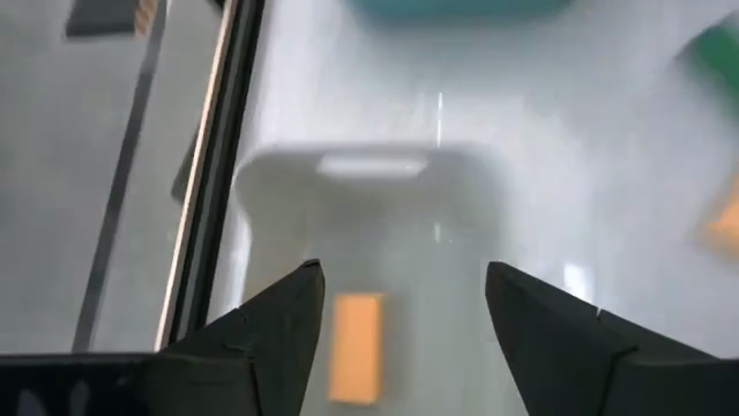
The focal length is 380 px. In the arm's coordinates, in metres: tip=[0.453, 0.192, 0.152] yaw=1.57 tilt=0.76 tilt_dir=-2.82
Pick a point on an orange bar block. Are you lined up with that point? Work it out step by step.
Orange bar block: at (358, 328)
Going straight down, the gripper lands at: (453, 317)
Offset right in the picture ≈ -0.057 m
Offset up in the picture ≈ -0.007 m
Picture right, in the arm's axes = (cos(yaw), sin(yaw)) = (cos(1.57), sin(1.57)) = (0.001, 1.000)
Picture up, in the arm's axes = (-sin(yaw), cos(yaw)) = (-1.000, 0.001)
Move = offset right * picture right + offset up * picture up = -0.057 * (0.001, 1.000) + (-0.007) * (-1.000, 0.001) = (0.007, -0.057) m
New position = tip + move = (0.453, 0.192) + (0.007, -0.057) = (0.460, 0.135) m
Distance to move = sqrt(0.007^2 + (-0.057)^2) = 0.057 m
Lined up (within 0.02 m)? 0.057 >= 0.02, so no
